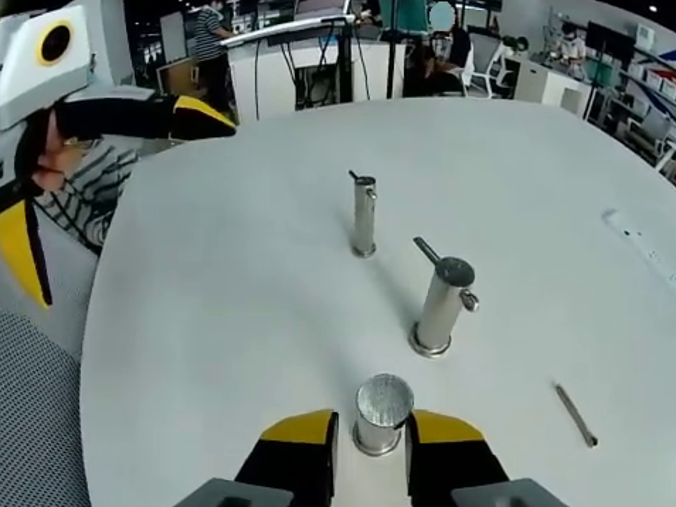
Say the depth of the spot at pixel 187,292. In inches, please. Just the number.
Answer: 8.3
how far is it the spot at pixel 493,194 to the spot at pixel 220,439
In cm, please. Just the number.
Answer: 32.7
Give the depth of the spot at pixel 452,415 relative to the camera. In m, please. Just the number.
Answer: 0.138
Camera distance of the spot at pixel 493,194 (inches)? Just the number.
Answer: 11.4
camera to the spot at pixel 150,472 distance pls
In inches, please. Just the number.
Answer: 4.5
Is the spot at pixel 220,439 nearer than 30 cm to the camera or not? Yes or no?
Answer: Yes
